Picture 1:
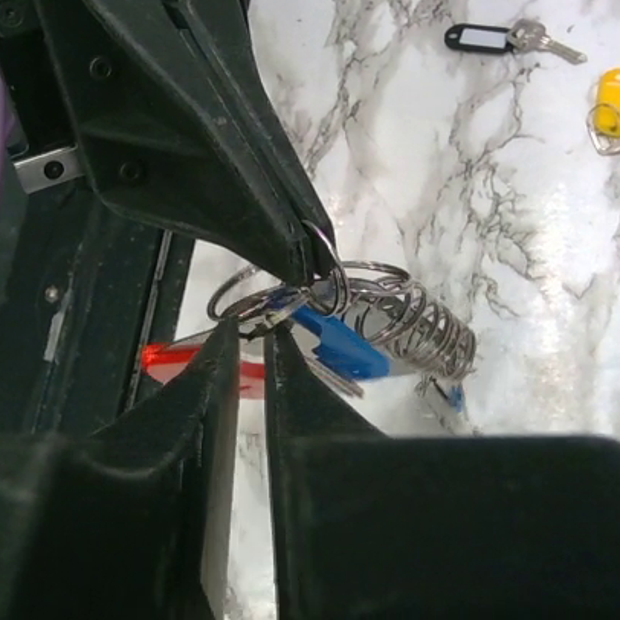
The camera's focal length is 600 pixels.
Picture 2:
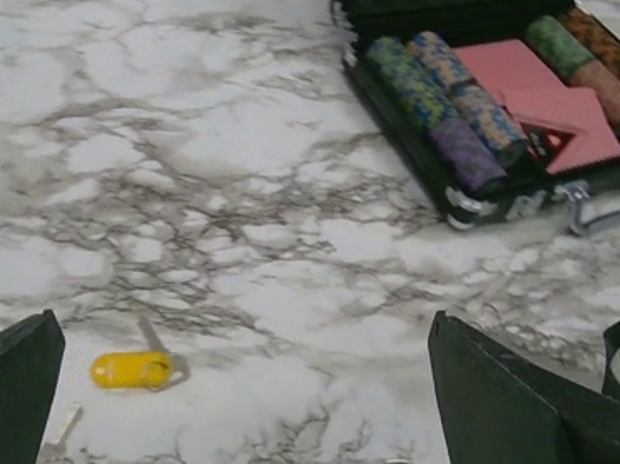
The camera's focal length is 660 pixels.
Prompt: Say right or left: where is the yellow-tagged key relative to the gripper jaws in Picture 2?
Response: left

